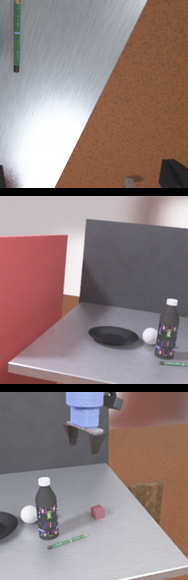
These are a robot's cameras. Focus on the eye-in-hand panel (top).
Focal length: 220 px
Prompt: wrist view, how much up or down to line the jaws with the pencil at (17, 36)? Round it.
Response: That's 2 centimetres up, gripper frame.

Prompt: right shift needed to reach the pencil at (17, 36)? Return a boolean.
Response: false

Prompt: how far do I still have to push forward to be even with the pencil at (17, 36)
Round it.
Response: Still 30 centimetres.

